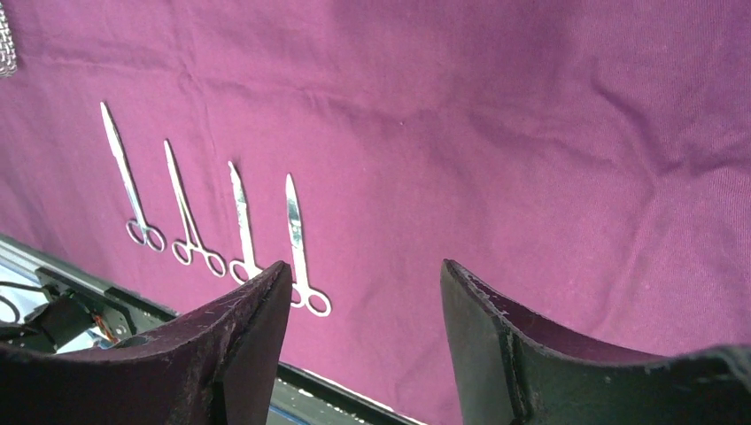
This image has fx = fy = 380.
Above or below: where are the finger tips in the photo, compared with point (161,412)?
Above
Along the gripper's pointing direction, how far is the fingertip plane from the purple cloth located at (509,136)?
0.08 metres
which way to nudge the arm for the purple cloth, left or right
Right
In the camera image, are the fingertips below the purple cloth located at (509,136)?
Yes
